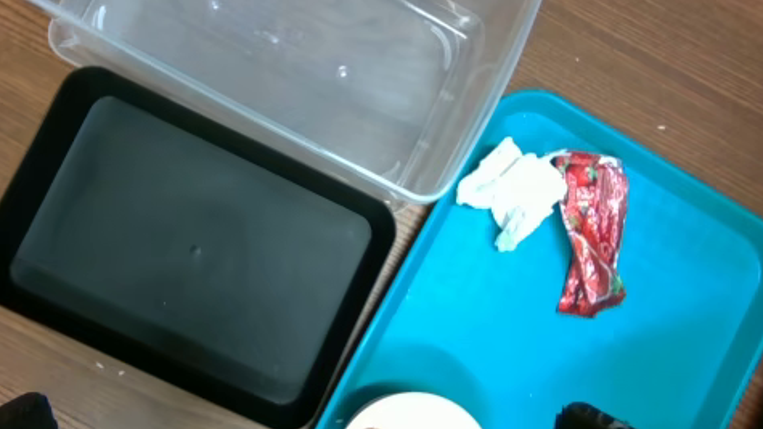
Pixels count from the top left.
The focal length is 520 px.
Q1. Sweeping sideways from the photo's centre, which direction gets you to the red wrapper before you hit the edge, left or right?
[1] left
[2] right
A1. 2

Q2. Would cropping away the left half of this picture keep the red wrapper in view?
[1] no
[2] yes
A2. 2

Q3. From which side should air be blown at the black tray located at (179, 246) to move it away from the photo's middle, left or right?
[1] right
[2] left
A3. 1

